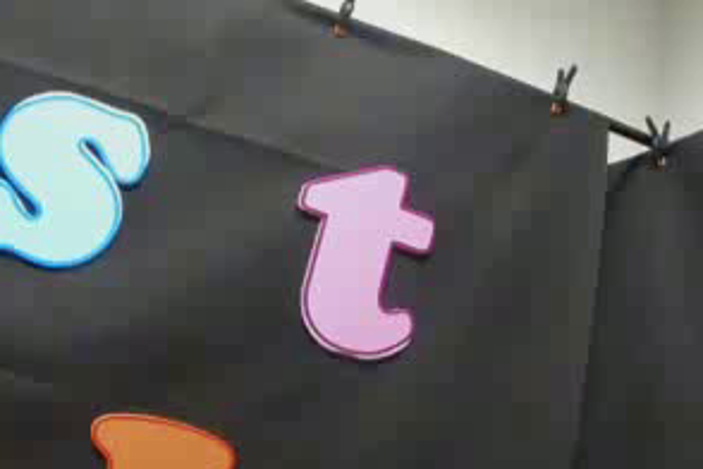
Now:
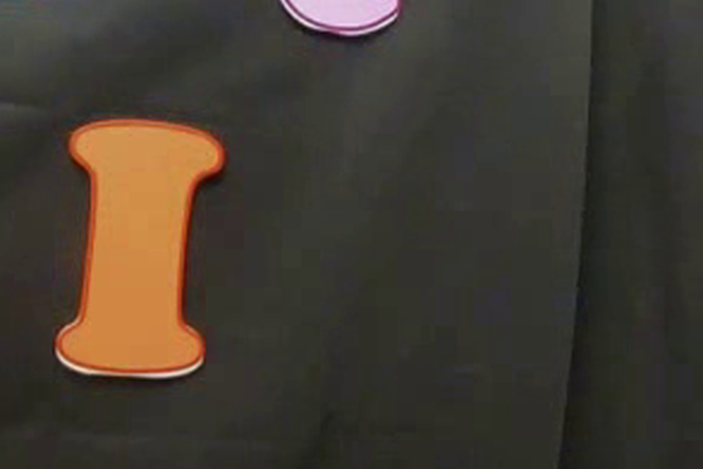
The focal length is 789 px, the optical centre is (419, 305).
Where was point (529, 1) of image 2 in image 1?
[533, 330]
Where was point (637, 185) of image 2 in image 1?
out of view
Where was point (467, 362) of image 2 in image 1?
out of view
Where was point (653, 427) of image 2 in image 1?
out of view
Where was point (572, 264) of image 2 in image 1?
out of view
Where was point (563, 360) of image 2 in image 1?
out of view
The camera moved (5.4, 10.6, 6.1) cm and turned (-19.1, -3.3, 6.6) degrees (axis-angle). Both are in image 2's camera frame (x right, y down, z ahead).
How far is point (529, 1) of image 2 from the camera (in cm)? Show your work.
Match in image 1: (533, 330)
Lens distortion: too large to triangulate
Estimated depth ≈ 89.5 cm
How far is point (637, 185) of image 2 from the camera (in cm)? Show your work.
Match in image 1: out of view, so can't triangulate
Estimated depth ≈ 90.6 cm
